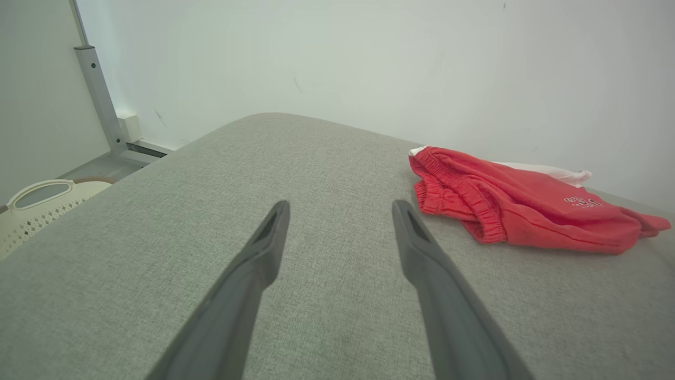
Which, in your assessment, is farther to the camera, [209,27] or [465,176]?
[209,27]

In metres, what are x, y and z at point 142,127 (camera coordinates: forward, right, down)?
(0.827, -0.654, -0.246)

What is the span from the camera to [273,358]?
16.1 centimetres

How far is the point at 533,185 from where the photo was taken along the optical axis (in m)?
0.283

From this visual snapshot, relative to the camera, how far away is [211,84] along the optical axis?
0.684 m

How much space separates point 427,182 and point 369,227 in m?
0.085

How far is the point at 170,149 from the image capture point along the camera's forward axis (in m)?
0.835

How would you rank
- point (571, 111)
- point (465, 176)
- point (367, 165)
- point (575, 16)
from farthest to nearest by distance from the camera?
1. point (571, 111)
2. point (575, 16)
3. point (367, 165)
4. point (465, 176)

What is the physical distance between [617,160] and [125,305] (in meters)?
0.872

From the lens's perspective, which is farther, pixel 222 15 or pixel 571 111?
pixel 222 15

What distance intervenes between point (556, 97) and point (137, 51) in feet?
3.485

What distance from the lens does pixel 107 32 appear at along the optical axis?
2.235ft

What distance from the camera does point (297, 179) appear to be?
0.980 feet

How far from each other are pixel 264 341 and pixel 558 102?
2.260 ft

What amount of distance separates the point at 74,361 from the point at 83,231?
12.3cm

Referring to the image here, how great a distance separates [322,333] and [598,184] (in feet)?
2.449

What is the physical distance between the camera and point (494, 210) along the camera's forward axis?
0.789 feet

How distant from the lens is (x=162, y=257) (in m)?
0.204

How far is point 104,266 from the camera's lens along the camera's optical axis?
0.195 meters

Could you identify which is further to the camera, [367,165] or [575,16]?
[575,16]

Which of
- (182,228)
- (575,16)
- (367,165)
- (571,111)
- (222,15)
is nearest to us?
(182,228)

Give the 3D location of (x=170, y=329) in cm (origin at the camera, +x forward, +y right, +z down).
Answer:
(16.6, -11.3, 8.7)

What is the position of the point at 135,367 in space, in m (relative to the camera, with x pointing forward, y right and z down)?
(0.148, -0.125, 0.103)
